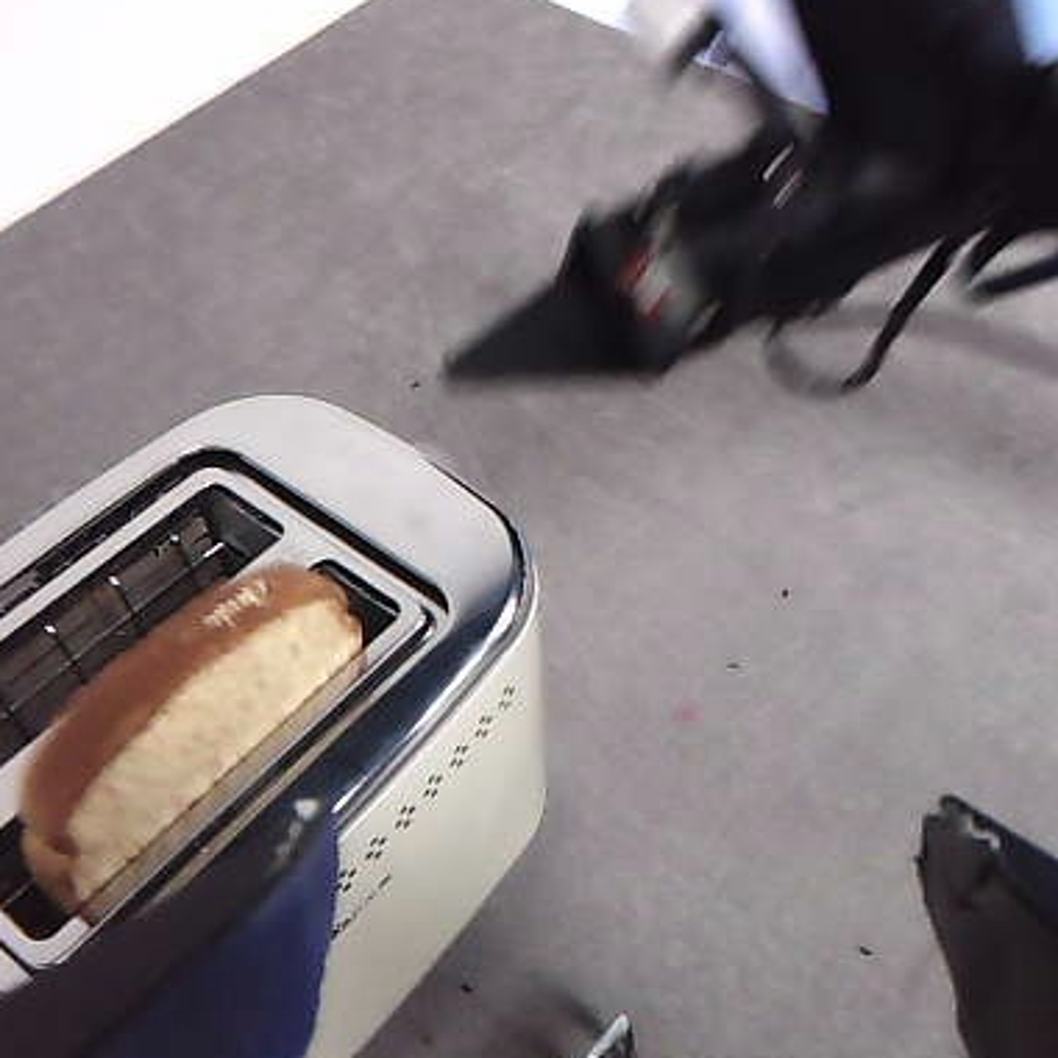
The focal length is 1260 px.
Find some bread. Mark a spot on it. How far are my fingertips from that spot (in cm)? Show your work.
Where the fingertips would meet: at (635, 844), depth ≈ 13.3 cm
Bread: at (185, 728), depth ≈ 34.6 cm
Forward = object depth − fingertip depth = 34.6 − 13.3 = 21.3 cm
Right of the fingertips ≈ -12.3 cm
Down from the fingertips ≈ 1.1 cm
Straight-line distance = √(forward² + right² + down²) = √(21.3² + (-12.3)² + 1.1²) = 24.6 cm
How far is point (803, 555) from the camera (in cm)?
65.8
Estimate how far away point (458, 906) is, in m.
0.488
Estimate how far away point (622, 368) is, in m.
0.394
